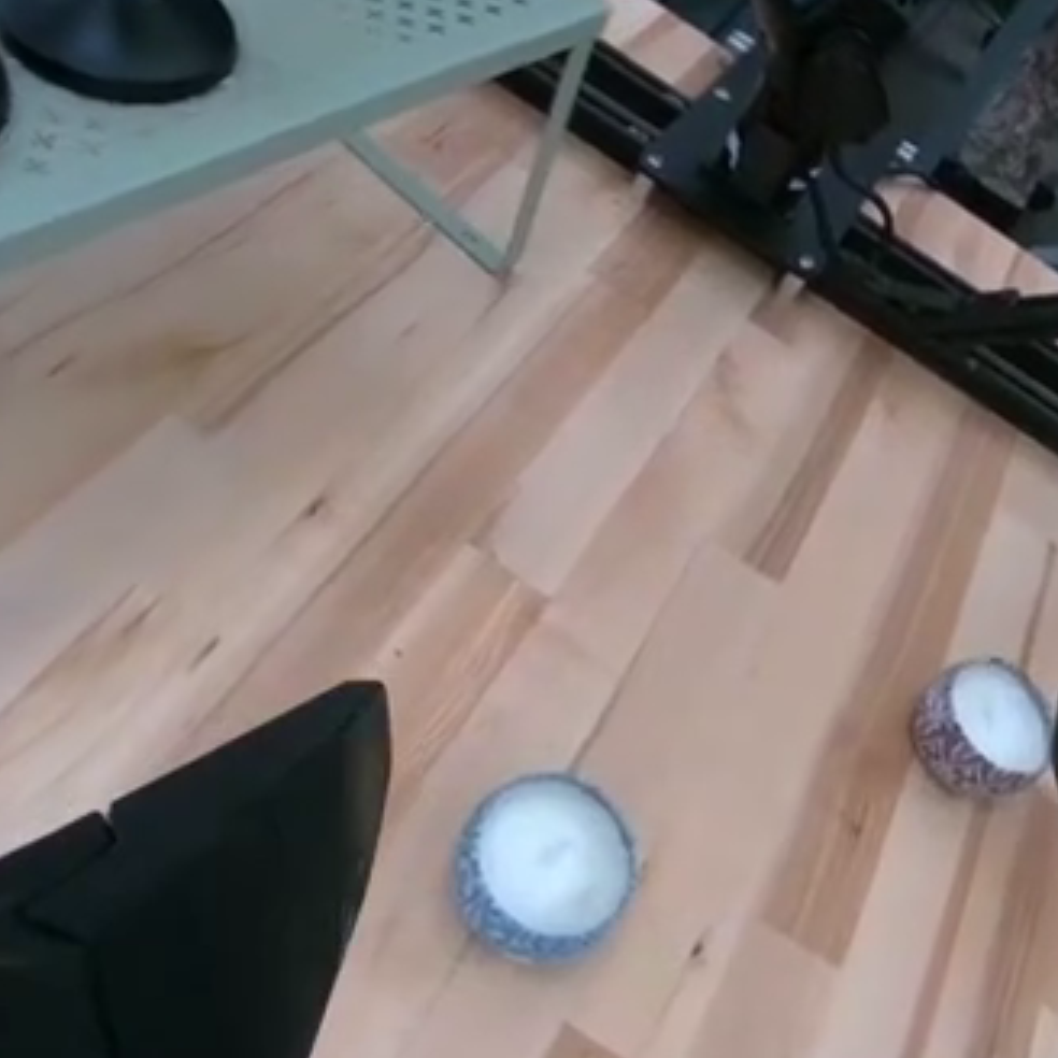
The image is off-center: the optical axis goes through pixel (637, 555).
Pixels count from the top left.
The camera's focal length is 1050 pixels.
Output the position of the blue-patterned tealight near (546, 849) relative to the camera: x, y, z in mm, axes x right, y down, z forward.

(-32, 103, 368)

